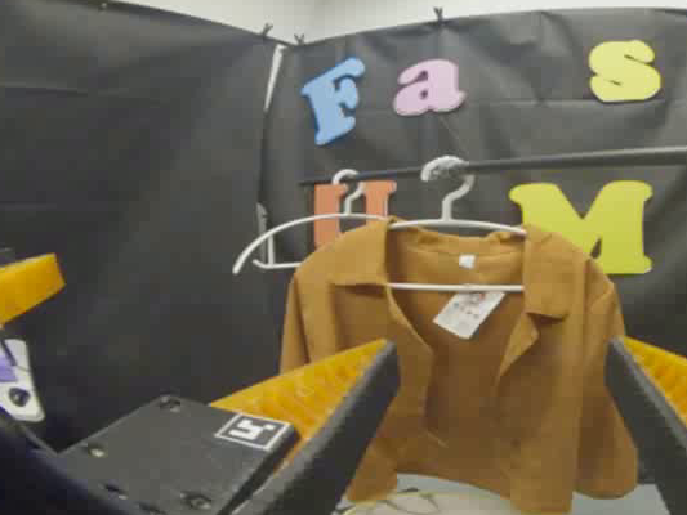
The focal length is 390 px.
Pixel (351, 252) sits 493 mm from the camera.
Taking depth into account, pixel (351, 252) and pixel (351, 157) are 747 mm apart.
Pixel (406, 39) sits 1006 mm from the camera.
Looking through the camera, pixel (536, 222) is about 888 mm away.
The actual distance between pixel (561, 183) and pixel (536, 222) is close to 129 mm.
From the lens, pixel (561, 183) is about 829 mm away.
Measured from the camera, pixel (351, 157) is 1162 mm away.
